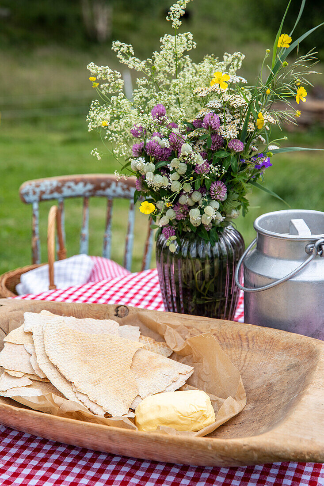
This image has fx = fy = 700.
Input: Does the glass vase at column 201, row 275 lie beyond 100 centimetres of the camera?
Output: yes
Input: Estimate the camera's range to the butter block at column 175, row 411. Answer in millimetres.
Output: 1169 millimetres
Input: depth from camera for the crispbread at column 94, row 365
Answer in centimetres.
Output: 125.0 centimetres
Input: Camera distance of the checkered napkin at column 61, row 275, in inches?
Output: 78.5 inches
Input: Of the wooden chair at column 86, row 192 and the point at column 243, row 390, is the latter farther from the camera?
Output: no
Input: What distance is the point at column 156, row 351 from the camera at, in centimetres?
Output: 132.4 centimetres
